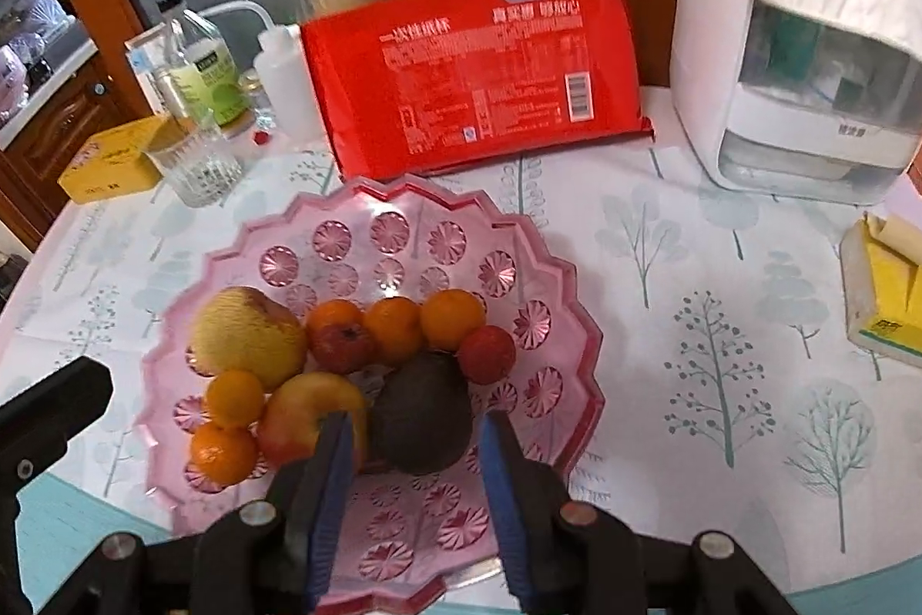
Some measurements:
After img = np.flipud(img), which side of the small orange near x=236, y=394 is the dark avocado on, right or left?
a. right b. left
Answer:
a. right
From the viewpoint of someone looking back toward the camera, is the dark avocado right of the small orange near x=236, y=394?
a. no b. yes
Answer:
a. no
